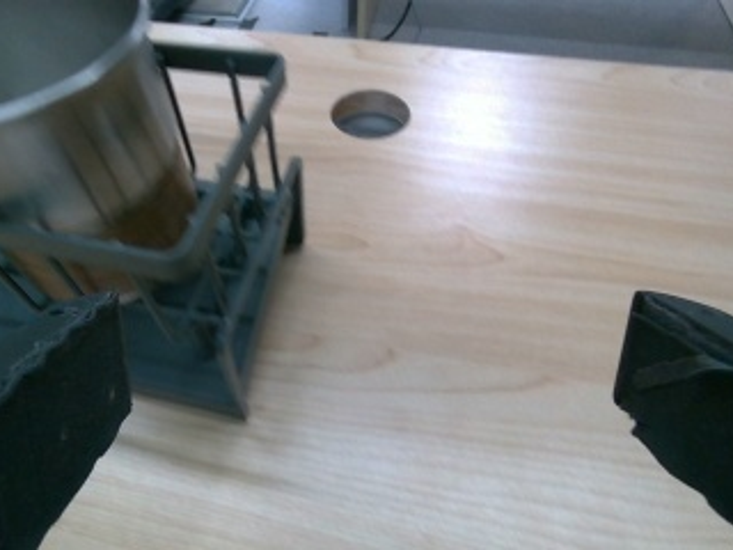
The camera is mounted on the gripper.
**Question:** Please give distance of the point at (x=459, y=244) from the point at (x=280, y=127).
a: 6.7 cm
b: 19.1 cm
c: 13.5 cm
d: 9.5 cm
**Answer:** c

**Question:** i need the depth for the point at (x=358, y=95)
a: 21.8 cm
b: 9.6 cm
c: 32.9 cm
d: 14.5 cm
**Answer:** c

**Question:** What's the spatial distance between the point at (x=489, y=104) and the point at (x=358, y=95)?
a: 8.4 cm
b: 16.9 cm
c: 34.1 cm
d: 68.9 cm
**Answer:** a

